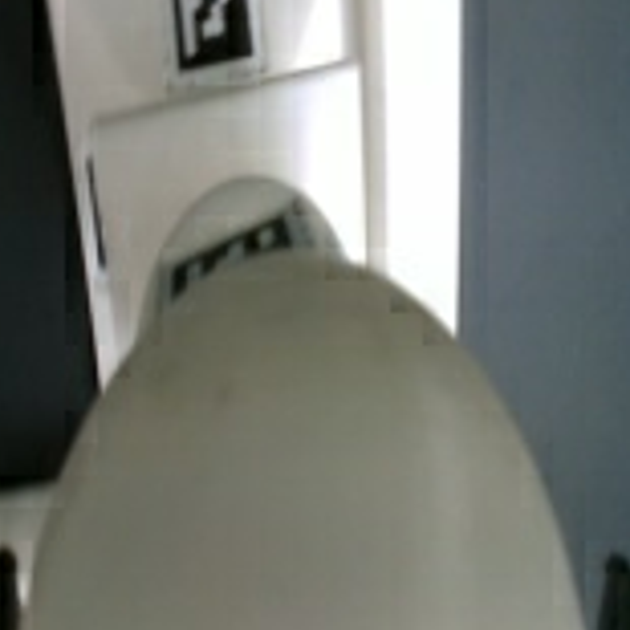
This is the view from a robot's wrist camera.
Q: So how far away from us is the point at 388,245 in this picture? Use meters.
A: Relative to the camera, the point at 388,245 sits at a depth of 0.189 meters.
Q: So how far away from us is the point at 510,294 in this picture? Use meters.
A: Relative to the camera, the point at 510,294 sits at a depth of 0.231 meters.
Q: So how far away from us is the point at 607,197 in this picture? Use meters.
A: Relative to the camera, the point at 607,197 sits at a depth of 0.229 meters.
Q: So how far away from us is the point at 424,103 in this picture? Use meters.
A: Relative to the camera, the point at 424,103 sits at a depth of 0.180 meters.
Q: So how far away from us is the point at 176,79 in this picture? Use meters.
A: Relative to the camera, the point at 176,79 sits at a depth of 0.175 meters.
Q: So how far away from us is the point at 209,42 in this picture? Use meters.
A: Relative to the camera, the point at 209,42 sits at a depth of 0.176 meters.
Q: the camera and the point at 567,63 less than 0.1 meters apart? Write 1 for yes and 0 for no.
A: 0
